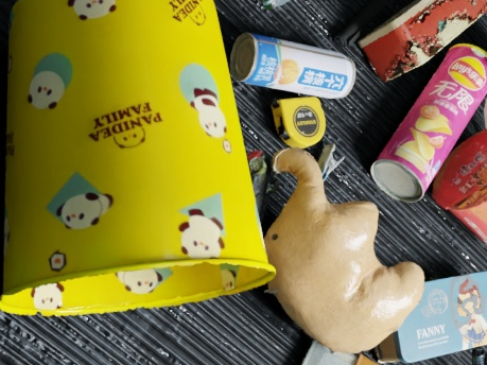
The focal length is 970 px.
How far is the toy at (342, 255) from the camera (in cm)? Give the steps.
Endpoints: (274, 155), (403, 321)
True size ≈ 21.7 cm
Size in pixels = √((403 - 274)² + (321 - 155)²) = 210 px
Depth = focal length · true size / size in pixels = 970 · 21.7 / 210 = 100.2 cm
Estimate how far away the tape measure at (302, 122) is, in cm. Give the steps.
Endpoints: (273, 122), (326, 122)
True size ≈ 5.8 cm
Size in pixels = 326 - 273 = 53 px
Depth = focal length · true size / size in pixels = 970 · 5.8 / 53 = 106.2 cm
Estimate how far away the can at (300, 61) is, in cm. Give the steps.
Endpoints: (230, 55), (355, 79)
True size ≈ 14.0 cm
Size in pixels = √((355 - 230)² + (79 - 55)²) = 127 px
Depth = focal length · true size / size in pixels = 970 · 14.0 / 127 = 106.9 cm
